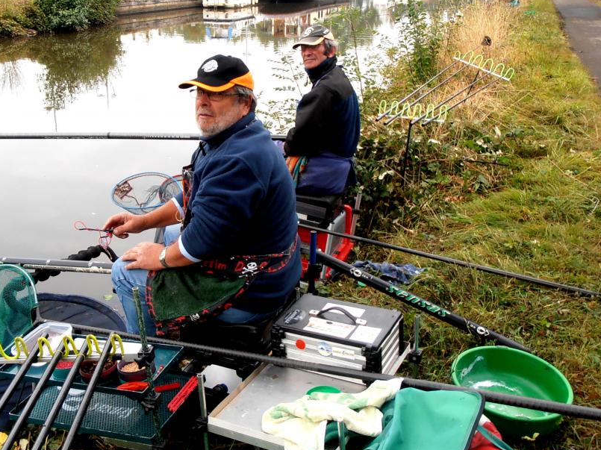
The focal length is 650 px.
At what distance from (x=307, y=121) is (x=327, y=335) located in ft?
7.29

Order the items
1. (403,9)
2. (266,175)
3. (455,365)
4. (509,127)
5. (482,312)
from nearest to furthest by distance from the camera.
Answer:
(266,175)
(455,365)
(482,312)
(509,127)
(403,9)

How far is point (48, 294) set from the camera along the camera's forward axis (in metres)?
3.93

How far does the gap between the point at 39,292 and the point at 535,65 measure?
30.6 feet

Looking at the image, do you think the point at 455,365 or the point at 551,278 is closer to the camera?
the point at 455,365

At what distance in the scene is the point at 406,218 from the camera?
5946 mm

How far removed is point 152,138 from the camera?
610 cm

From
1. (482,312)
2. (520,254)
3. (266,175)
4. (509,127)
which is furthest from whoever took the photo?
(509,127)

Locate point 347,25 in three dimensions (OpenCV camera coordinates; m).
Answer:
(0.71, -3.03, 9.78)

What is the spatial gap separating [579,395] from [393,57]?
386 inches

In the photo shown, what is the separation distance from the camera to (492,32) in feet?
36.9

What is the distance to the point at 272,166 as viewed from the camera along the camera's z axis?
8.99ft

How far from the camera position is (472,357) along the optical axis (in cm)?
344

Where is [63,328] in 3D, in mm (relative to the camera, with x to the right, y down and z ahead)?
(-1137, 494, 3122)

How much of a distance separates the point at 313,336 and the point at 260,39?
76.3 feet

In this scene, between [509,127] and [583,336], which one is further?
[509,127]

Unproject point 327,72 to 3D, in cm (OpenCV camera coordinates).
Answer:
(20, -113, 477)

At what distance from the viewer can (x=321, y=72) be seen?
190 inches

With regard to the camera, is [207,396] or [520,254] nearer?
[207,396]

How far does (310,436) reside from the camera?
231cm

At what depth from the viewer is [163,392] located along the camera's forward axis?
8.76ft

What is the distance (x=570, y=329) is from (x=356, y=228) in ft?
8.66

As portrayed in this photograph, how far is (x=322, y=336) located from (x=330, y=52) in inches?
106
